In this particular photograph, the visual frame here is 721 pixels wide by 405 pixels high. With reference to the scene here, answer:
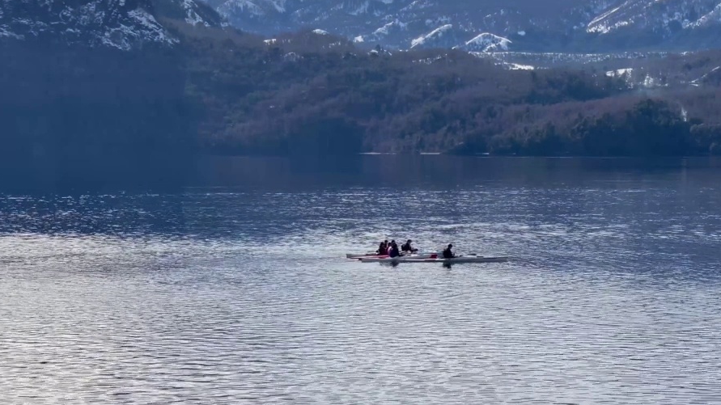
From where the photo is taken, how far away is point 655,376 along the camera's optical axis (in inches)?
2762

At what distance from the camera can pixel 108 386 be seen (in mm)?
68348

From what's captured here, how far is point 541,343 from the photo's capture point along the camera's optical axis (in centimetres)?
7975

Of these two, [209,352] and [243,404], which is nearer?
[243,404]

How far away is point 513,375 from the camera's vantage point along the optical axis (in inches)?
2778

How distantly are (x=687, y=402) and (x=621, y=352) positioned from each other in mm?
12888

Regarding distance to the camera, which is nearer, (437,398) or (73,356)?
(437,398)

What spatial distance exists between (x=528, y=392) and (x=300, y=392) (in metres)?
12.2

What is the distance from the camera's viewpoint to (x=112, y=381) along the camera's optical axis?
6979cm

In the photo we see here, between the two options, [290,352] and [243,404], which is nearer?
[243,404]

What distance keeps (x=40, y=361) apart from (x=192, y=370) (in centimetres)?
975

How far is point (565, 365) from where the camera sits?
73.0 m

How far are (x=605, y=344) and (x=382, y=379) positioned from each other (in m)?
17.5

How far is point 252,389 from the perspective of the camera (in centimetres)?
6750

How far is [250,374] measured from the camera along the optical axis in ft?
234

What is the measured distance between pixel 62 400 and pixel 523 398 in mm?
23996

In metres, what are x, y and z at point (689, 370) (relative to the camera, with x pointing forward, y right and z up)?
(71.53, 18.83, -9.65)

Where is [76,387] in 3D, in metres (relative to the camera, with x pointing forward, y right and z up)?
(68.04, -15.45, -10.08)

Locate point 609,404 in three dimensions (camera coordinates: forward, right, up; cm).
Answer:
(6383, 1274, -1035)

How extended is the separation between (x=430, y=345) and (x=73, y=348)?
22.7 meters

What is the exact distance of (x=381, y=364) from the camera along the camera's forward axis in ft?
240
